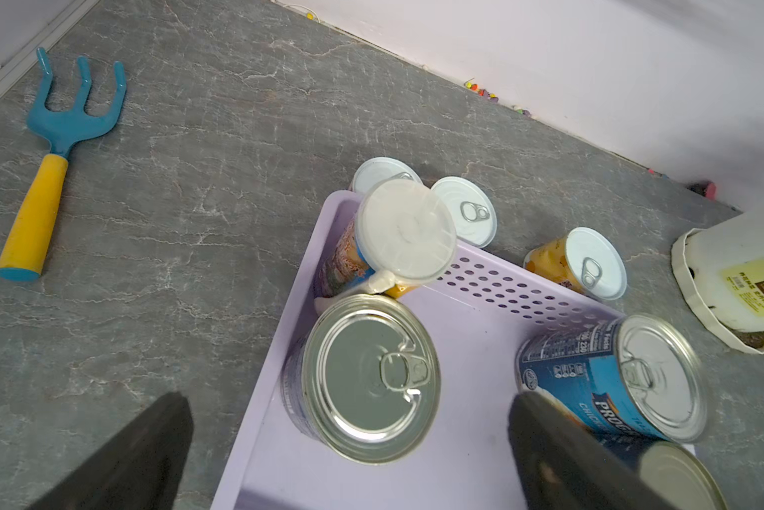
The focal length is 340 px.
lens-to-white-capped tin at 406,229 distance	20.5cm
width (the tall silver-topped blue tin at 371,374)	8.4cm
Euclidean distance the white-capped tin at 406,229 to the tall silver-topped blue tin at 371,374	8.0cm
